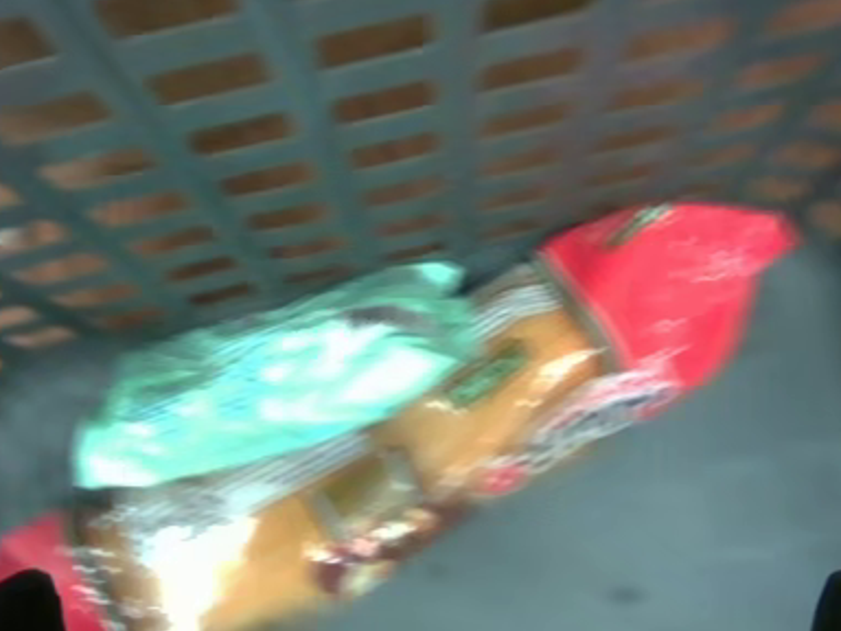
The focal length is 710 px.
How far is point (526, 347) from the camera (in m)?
0.225
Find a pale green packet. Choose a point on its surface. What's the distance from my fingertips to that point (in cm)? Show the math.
Where the fingertips would meet: pixel (418, 613), depth ≈ 9.5 cm
Pale green packet: pixel (270, 382), depth ≈ 22.2 cm
Ahead = object depth − fingertip depth = 22.2 − 9.5 = 12.7 cm
Right of the fingertips ≈ -4.7 cm
Down from the fingertips ≈ -2.7 cm
Distance = √(ahead² + right² + down²) = √(12.7² + (-4.7)² + (-2.7)²) = 13.8 cm
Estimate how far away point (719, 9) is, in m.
0.163
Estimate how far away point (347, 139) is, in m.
0.185
